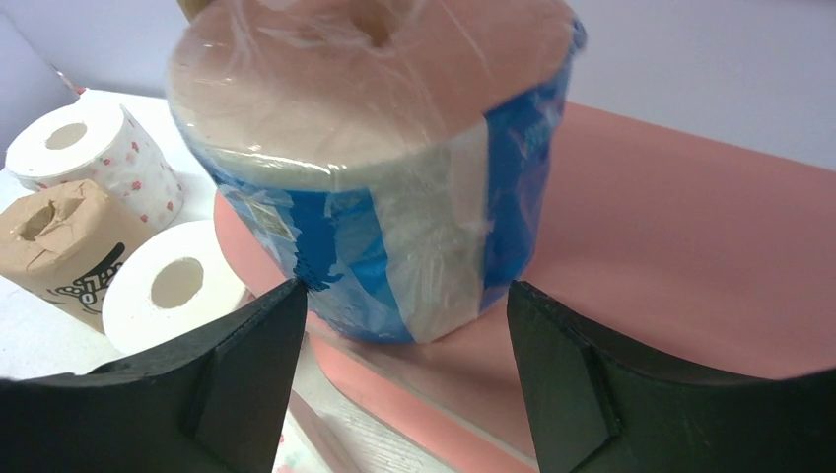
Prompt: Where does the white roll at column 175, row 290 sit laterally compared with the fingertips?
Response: 16.6 centimetres to the left

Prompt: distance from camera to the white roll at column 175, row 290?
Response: 30.1 centimetres

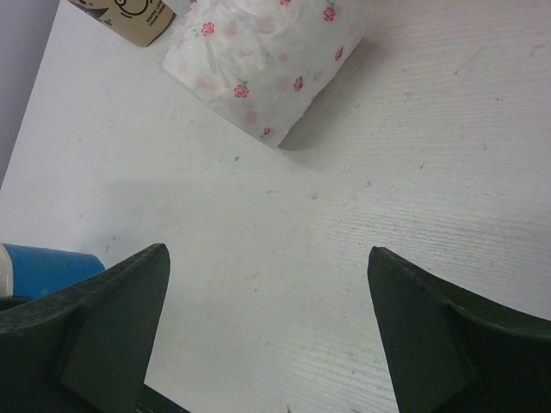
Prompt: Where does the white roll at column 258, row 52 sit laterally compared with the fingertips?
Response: 0.7 centimetres to the left

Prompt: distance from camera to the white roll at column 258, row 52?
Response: 23.7 centimetres

